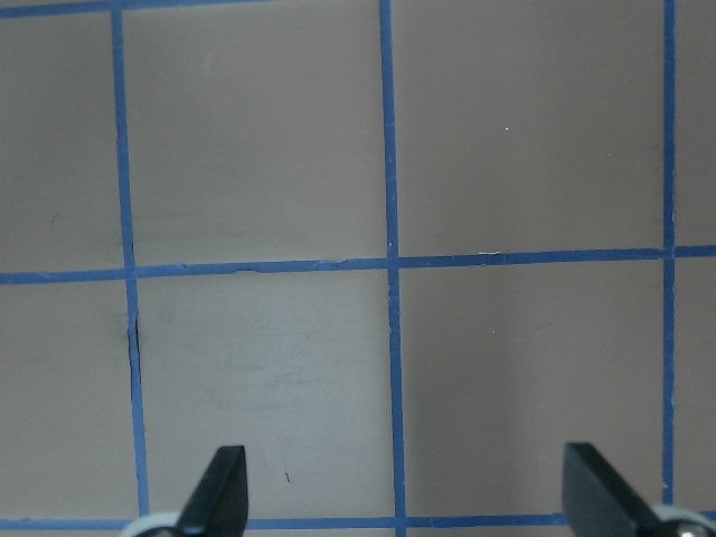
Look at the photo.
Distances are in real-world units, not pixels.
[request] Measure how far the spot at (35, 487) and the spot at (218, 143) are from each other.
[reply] Somewhere around 370 millimeters.
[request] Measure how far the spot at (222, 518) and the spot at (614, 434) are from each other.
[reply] Somewhere around 436 millimeters.
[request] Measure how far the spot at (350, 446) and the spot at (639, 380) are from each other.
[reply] Somewhere around 264 millimeters.
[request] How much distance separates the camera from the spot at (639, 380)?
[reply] Looks like 457 millimeters.
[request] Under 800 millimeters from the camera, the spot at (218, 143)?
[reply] Yes.
